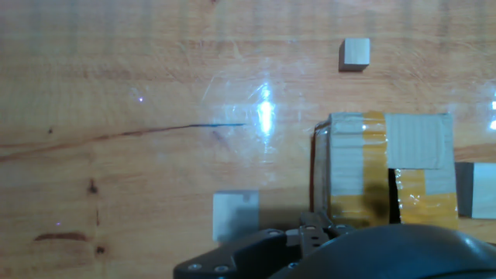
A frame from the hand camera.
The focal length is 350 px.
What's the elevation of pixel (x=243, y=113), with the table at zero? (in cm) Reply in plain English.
Its height is 0.0 cm.
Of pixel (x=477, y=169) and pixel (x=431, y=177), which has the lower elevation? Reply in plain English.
It's pixel (x=477, y=169).
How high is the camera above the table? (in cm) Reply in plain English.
It's 42.4 cm up.
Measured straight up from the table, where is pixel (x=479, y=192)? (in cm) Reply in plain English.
Its height is 5.7 cm.
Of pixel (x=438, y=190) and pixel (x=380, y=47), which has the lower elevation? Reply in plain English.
Pixel (x=380, y=47) is lower.
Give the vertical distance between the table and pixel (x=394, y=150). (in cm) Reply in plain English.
Its height is 11.5 cm.
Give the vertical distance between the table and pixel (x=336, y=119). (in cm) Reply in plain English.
It's 11.4 cm up.
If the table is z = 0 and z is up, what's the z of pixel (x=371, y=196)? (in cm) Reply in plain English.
It's 11.4 cm up.
